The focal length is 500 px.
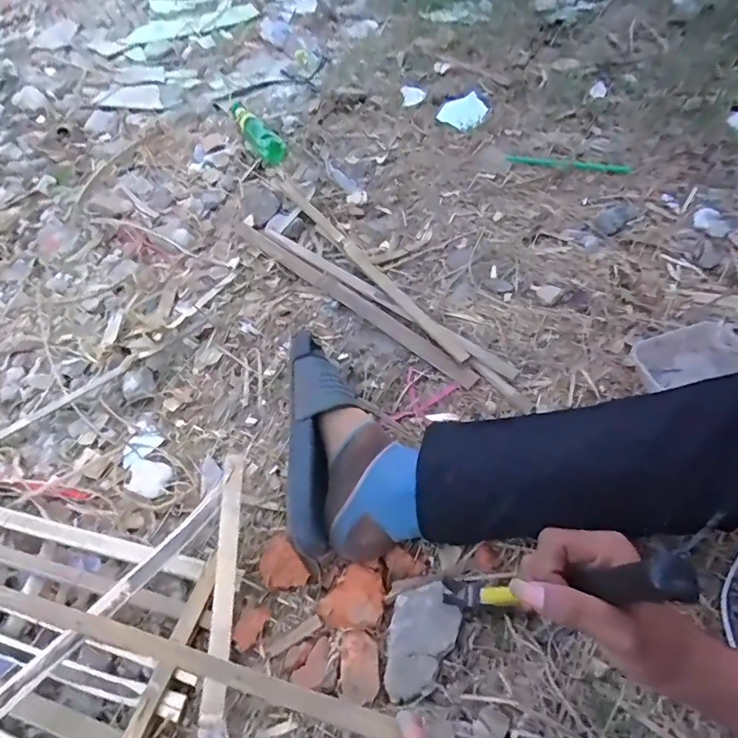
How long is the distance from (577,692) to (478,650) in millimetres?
85

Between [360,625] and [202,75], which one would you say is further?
[202,75]

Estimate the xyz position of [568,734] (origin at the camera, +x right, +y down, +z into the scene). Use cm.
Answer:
(16.4, 30.0, 41.2)

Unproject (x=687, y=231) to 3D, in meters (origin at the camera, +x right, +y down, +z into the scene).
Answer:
(0.464, -0.201, 0.730)

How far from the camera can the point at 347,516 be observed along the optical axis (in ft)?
1.614

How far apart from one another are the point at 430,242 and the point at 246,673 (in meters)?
0.655

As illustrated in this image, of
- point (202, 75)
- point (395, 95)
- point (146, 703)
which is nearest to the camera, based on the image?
point (146, 703)

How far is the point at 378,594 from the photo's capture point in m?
0.488

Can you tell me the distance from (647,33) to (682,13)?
19.5 cm

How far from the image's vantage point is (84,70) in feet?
4.184

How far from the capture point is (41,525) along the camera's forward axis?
0.560m

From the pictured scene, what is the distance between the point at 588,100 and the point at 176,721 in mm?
1177

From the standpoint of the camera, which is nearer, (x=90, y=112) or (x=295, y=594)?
(x=295, y=594)

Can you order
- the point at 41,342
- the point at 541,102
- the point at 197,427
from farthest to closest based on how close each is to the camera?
the point at 541,102, the point at 41,342, the point at 197,427

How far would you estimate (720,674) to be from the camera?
287mm

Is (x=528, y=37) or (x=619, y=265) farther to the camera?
(x=528, y=37)

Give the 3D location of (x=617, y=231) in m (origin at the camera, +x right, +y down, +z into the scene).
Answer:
(0.371, -0.205, 0.750)

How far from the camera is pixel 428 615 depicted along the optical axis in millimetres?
469

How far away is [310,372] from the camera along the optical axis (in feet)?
1.833

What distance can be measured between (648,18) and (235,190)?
0.950 m

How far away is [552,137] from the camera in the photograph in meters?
0.928

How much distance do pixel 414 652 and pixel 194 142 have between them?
106.0 cm

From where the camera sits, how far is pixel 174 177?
1007mm
